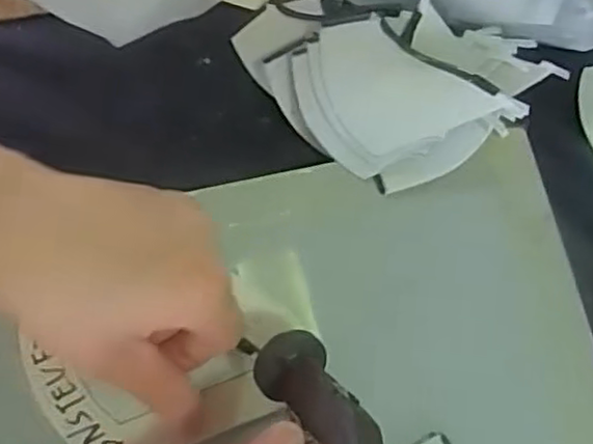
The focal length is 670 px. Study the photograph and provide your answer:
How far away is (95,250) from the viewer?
238mm

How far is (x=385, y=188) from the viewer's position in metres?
0.325

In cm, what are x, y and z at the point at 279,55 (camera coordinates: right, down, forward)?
(-0.8, -8.5, 34.1)

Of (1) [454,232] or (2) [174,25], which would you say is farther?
(2) [174,25]

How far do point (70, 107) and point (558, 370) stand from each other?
0.276 m

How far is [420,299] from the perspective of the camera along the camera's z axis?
13.05 inches

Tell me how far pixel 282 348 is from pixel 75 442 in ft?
0.331

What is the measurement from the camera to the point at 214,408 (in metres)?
0.297

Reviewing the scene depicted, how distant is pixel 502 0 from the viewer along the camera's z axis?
31.9 cm

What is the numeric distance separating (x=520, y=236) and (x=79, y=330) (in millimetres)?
202

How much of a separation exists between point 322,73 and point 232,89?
5.4 centimetres

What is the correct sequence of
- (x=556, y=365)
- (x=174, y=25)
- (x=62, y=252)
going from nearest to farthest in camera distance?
(x=62, y=252)
(x=556, y=365)
(x=174, y=25)

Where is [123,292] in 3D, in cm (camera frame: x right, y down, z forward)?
(-6.1, 2.5, 24.3)

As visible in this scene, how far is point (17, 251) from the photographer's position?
23.9 centimetres

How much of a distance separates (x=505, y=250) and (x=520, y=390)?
67mm

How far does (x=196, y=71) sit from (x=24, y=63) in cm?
8.8

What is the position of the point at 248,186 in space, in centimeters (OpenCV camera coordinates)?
(-2.3, -1.7, 32.9)

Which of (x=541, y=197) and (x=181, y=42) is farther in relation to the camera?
(x=181, y=42)

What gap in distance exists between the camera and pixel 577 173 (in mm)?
347

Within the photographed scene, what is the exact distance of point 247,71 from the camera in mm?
360

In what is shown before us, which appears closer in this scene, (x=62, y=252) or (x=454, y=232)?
(x=62, y=252)

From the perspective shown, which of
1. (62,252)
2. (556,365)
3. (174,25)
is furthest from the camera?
(174,25)

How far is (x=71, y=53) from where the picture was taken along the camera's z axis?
1.184 ft
